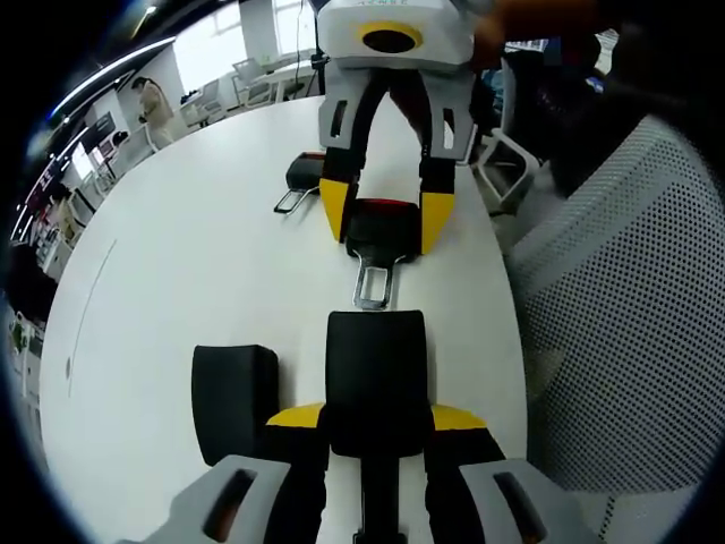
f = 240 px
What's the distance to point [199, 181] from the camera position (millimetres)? 253 millimetres
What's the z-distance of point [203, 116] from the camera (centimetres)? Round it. 220 centimetres
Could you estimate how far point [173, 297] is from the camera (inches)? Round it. 6 inches
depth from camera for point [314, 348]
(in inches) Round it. 6 inches
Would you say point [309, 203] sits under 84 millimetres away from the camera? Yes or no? no
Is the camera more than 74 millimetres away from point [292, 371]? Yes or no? yes
